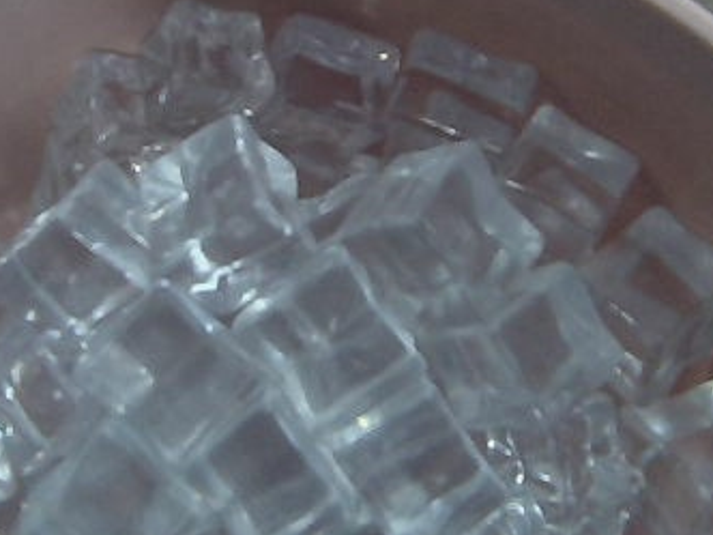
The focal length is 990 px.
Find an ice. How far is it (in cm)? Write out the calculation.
Location: (664, 284)
Opposite edges: (608, 245), (706, 360)
Size in the image = √((706 - 608)² + (360 - 245)²) = 151 px
Physical size ≈ 2.6 cm
Depth = focal length × physical size / size in the image = 990 × 2.6 / 151 = 17.0 cm
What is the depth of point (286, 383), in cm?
16.6
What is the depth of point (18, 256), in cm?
17.1
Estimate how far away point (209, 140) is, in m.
0.17
